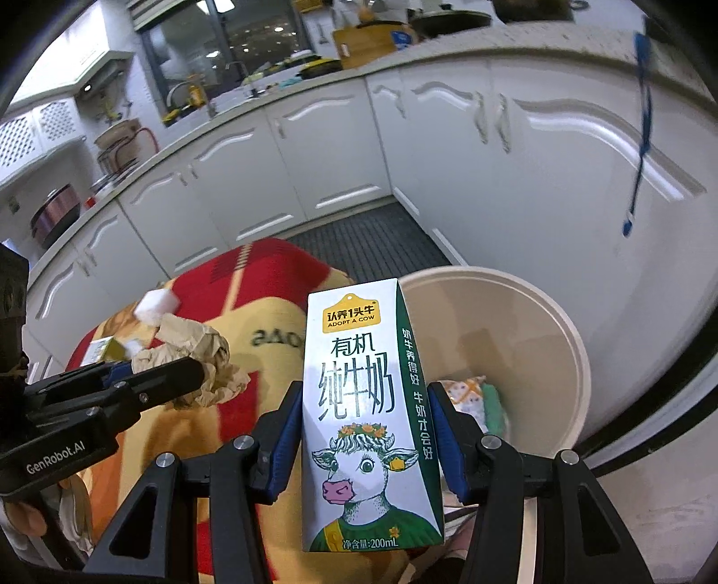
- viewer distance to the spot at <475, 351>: 15.7in.
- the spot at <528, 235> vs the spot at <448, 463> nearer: The spot at <448, 463>.
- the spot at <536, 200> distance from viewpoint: 14.1in.
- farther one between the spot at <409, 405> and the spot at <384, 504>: The spot at <409, 405>.
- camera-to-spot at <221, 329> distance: 9.8in.
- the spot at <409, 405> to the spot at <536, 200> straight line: 17.3in.
